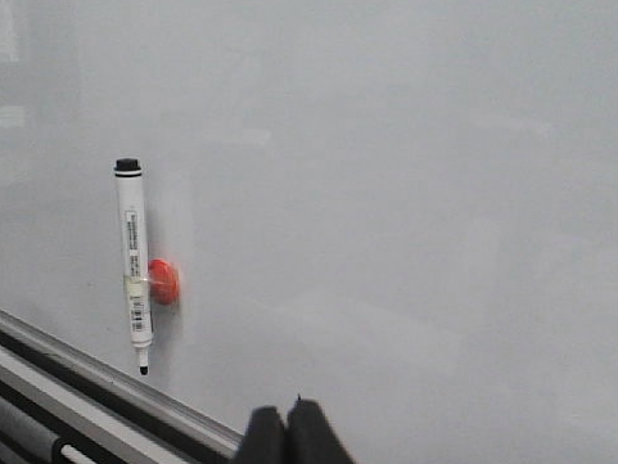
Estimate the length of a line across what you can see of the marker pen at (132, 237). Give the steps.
True size ≈ 13.6 cm
Endpoints: (127, 158), (143, 374)
Size in the image = √((143 - 127)² + (374 - 158)²) = 217 px
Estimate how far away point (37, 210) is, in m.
0.473
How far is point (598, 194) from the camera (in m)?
0.226
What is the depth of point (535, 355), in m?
0.256
